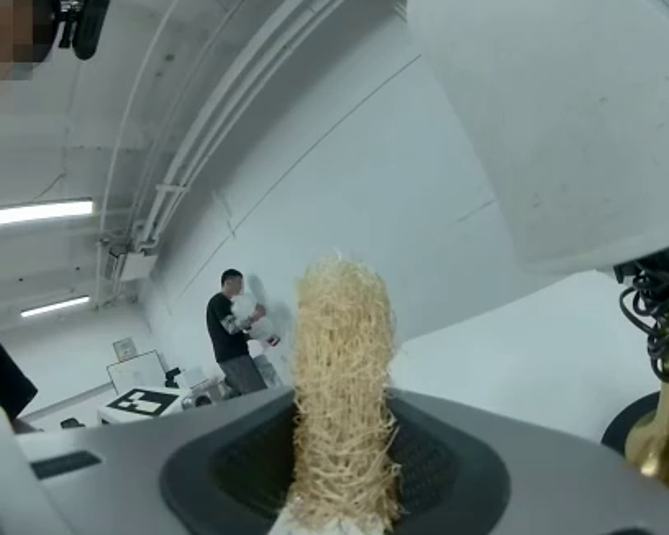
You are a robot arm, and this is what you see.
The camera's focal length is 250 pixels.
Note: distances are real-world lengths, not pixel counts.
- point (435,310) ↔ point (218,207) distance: 8.1 feet
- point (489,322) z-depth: 1.9 feet
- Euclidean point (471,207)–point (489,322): 3.4 feet
